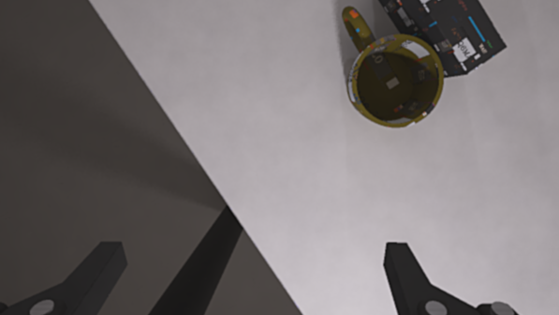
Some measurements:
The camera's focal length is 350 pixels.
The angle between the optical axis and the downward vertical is 10 deg.
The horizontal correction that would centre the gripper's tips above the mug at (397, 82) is 10.8 centimeters.
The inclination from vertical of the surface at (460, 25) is 90 deg.
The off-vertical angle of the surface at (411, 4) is 0 deg.
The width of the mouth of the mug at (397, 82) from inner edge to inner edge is 6.6 centimeters.
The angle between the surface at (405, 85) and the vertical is 90 deg.
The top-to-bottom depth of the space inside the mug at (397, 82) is 5.7 centimeters.
